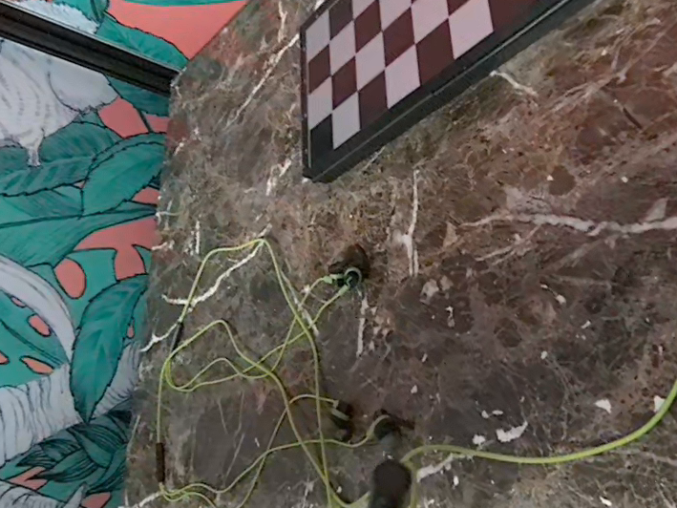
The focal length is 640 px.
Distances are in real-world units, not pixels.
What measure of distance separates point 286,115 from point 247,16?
182 mm

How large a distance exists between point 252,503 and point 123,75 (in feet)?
1.945

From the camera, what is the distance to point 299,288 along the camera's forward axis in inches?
21.37

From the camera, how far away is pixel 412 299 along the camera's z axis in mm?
427

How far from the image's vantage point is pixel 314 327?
0.514 meters

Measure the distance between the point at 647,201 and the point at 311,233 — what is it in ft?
0.968

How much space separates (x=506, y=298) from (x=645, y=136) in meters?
0.113

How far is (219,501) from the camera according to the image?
22.90 inches

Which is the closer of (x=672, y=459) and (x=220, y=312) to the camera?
(x=672, y=459)

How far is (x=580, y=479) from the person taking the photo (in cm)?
31.1

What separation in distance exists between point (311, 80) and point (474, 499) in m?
0.325

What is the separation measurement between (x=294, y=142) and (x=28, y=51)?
1.521 feet

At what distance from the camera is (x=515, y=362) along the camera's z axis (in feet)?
1.158

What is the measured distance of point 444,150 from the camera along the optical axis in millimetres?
426

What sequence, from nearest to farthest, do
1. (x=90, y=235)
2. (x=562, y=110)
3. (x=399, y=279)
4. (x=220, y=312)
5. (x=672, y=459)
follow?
(x=672, y=459)
(x=562, y=110)
(x=399, y=279)
(x=220, y=312)
(x=90, y=235)

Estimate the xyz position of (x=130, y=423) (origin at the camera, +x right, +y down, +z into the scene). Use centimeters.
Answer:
(-23.1, 17.5, 76.8)

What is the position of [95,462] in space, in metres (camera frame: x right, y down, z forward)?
(-0.278, 0.223, 0.796)

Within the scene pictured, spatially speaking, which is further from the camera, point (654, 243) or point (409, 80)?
point (409, 80)

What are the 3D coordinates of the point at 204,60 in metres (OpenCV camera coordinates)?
(-0.165, -0.229, 0.810)

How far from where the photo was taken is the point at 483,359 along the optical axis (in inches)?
14.59

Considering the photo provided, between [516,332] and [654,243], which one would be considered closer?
[654,243]

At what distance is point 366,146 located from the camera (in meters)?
0.479

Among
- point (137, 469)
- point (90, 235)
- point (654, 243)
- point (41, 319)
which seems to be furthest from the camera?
point (90, 235)
